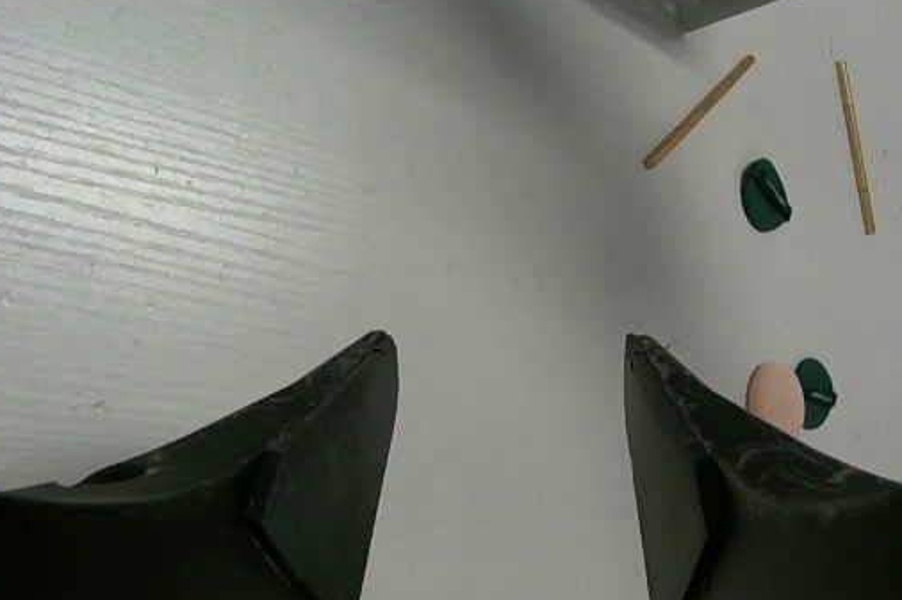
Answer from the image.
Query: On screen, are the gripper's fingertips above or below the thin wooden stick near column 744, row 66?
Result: below
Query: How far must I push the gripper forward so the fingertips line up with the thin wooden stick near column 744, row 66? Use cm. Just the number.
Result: 34.1
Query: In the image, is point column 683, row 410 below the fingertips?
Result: yes
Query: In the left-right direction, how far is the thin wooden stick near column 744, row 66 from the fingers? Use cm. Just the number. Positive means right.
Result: +15.1
